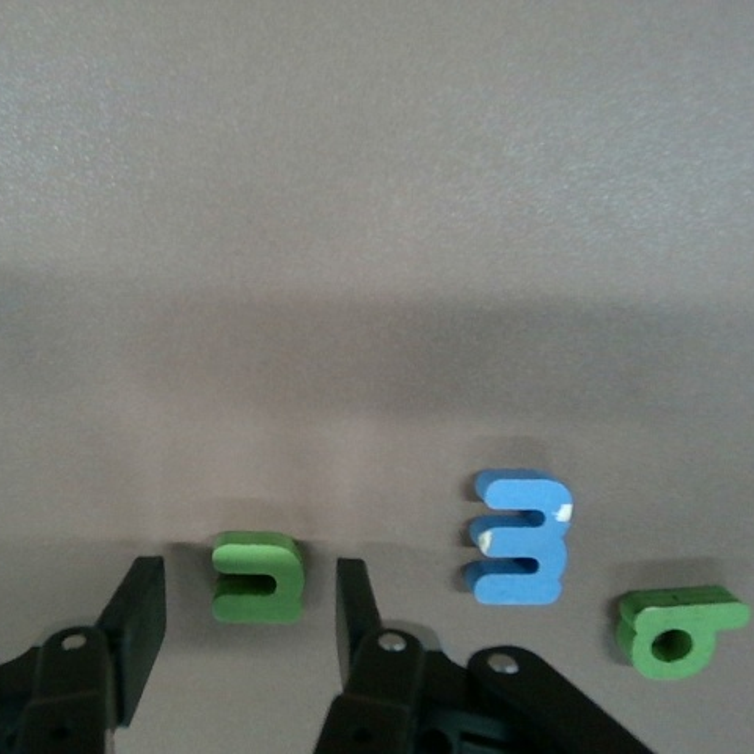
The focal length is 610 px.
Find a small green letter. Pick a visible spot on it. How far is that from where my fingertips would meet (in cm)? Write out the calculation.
Where the fingertips would meet: pixel (247, 613), depth ≈ 16.4 cm
Small green letter: pixel (261, 580), depth ≈ 16.7 cm
Forward = object depth − fingertip depth = 16.7 − 16.4 = 0.3 cm
Right of the fingertips ≈ 0.4 cm
Down from the fingertips ≈ -0.8 cm
Total distance = √(forward² + right² + down²) = √(0.3² + 0.4² + (-0.8)²) = 0.9 cm
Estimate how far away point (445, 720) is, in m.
0.105
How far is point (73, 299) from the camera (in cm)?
15.0
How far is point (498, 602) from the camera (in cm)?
16.6
